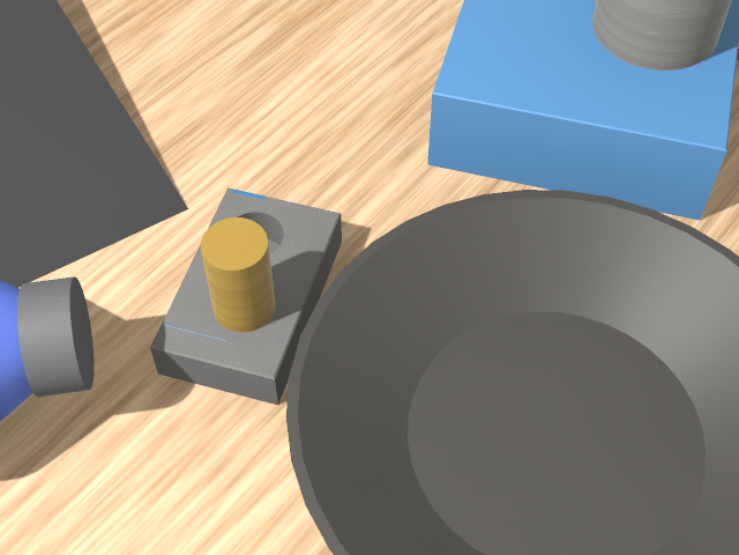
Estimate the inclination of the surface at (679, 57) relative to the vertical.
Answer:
0 deg.
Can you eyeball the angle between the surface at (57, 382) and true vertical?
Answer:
4 deg.
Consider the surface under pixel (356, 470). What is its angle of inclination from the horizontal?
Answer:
33 deg.
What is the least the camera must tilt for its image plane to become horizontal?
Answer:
36 deg.
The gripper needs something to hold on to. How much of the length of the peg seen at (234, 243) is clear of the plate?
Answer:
1.1 inches.
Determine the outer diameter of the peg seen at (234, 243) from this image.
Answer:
0.7 inches.
